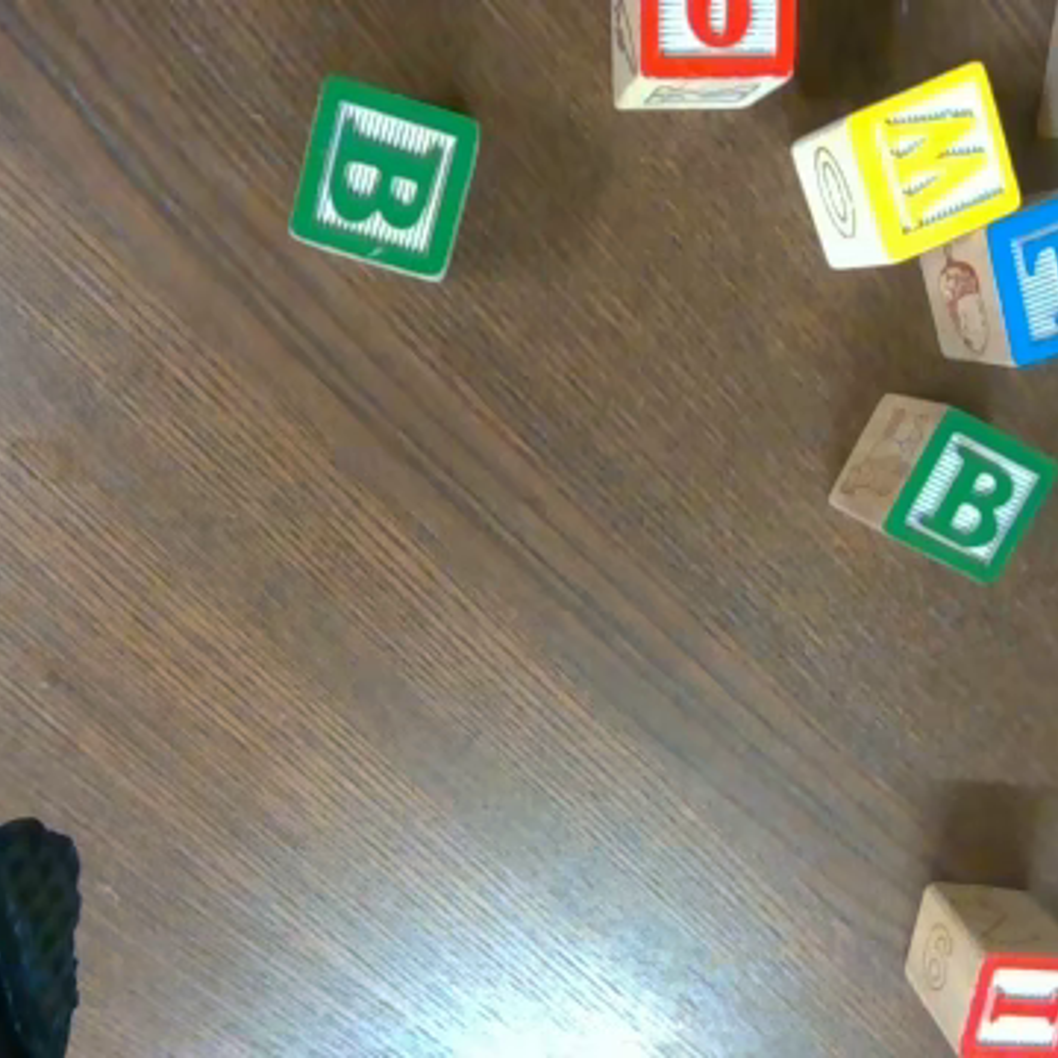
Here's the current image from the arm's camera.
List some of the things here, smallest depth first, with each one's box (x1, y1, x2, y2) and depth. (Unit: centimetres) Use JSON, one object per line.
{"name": "wooden alphabet block", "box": [291, 76, 479, 279], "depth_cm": 17.9}
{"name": "wooden alphabet block", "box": [791, 62, 1020, 270], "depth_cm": 18.7}
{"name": "wooden alphabet block", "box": [829, 397, 1058, 582], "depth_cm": 20.2}

